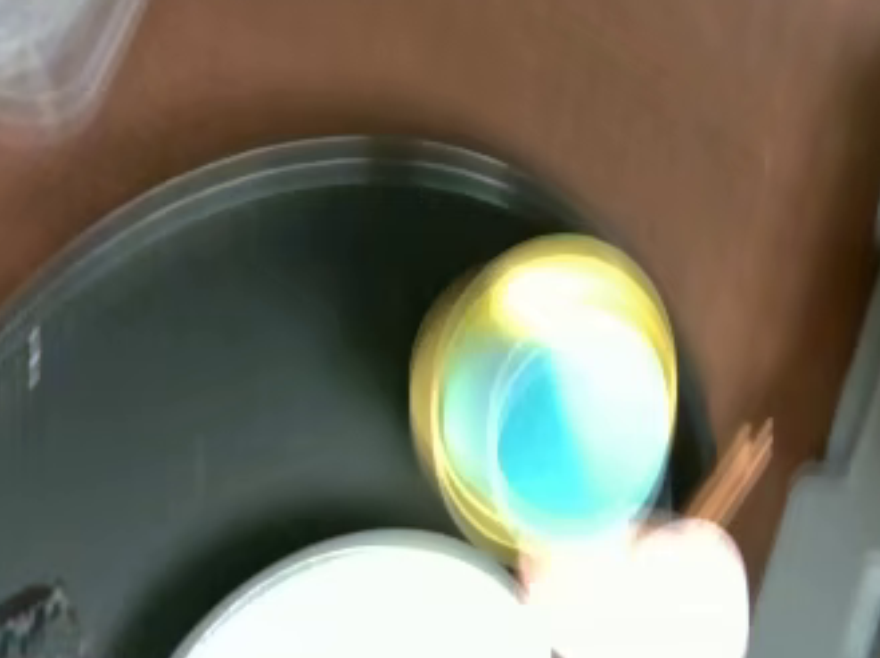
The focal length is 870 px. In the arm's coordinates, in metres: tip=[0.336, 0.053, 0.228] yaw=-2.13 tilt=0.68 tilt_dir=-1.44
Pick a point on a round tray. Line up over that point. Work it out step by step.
Round tray: at (161, 437)
Spot straight below the gripper: (142, 385)
Gap right in the image ≈ 0.007 m
Gap up in the image ≈ -0.018 m
Image right, in the arm's axes = (cos(yaw), sin(yaw)) = (cos(-2.13), sin(-2.13)) = (-0.531, -0.848)
Image up, in the arm's axes = (-sin(yaw), cos(yaw)) = (0.848, -0.531)
Move = gap right * image right + gap up * image up = 0.007 * (-0.531, -0.848) + (-0.018) * (0.848, -0.531) = (-0.019, 0.004) m
Goal = tip + move = (0.336, 0.053) + (-0.019, 0.004) = (0.317, 0.057) m
Distance to move = sqrt((-0.019)^2 + 0.004^2) = 0.019 m
Lined up before the move (within 0.02 m)? 0.019 < 0.02, so yes
